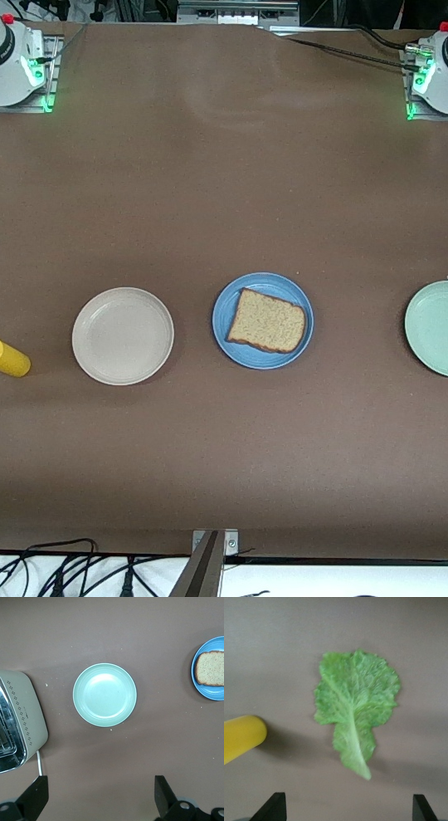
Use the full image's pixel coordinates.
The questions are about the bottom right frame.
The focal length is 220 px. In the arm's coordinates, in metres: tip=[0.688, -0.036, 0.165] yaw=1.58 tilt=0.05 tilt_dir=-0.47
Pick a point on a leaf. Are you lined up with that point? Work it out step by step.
Leaf: at (355, 705)
Where the gripper would land: (358, 748)
Offset right in the picture ~ -0.004 m
Offset up in the picture ~ 0.056 m
Picture right, in the arm's axes = (cos(yaw), sin(yaw)) = (cos(1.58), sin(1.58)) = (-0.009, 1.000)
Picture up, in the arm's axes = (-sin(yaw), cos(yaw)) = (-1.000, -0.009)
Move = offset right * picture right + offset up * picture up = -0.004 * (-0.009, 1.000) + 0.056 * (-1.000, -0.009) = (-0.056, -0.005) m
Goal = tip + move = (0.688, -0.036) + (-0.056, -0.005) = (0.632, -0.041) m
Distance to move = sqrt((-0.056)**2 + (-0.005)**2) = 0.056 m
Lined up (within 0.02 m)? 0.056 >= 0.02, so no
